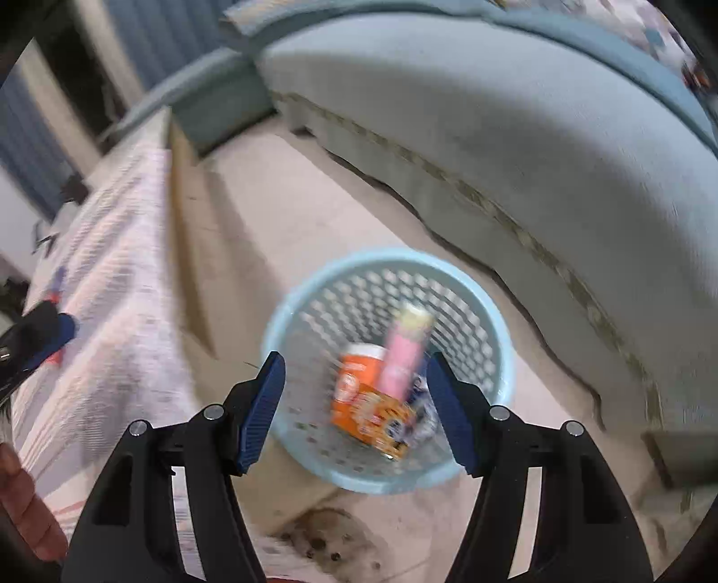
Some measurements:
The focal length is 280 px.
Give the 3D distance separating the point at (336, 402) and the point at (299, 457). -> Approx. 12 centimetres.
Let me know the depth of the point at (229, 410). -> Approx. 8 centimetres.
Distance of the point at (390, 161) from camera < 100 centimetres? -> Yep.
